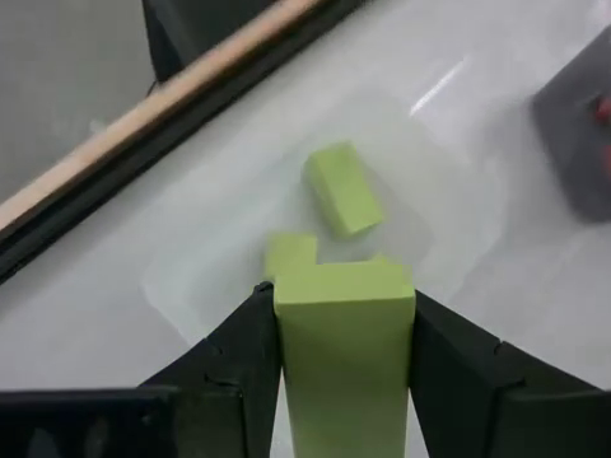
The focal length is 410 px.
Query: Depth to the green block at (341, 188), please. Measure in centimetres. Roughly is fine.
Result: 28
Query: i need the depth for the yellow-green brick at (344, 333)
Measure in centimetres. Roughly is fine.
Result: 9
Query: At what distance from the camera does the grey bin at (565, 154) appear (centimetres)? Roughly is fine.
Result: 32
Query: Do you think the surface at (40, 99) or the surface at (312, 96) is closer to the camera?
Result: surface at (312, 96)
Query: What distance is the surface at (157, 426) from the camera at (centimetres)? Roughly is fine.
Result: 3
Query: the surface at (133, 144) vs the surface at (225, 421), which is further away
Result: surface at (133, 144)
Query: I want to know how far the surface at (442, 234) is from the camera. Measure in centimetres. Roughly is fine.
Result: 32
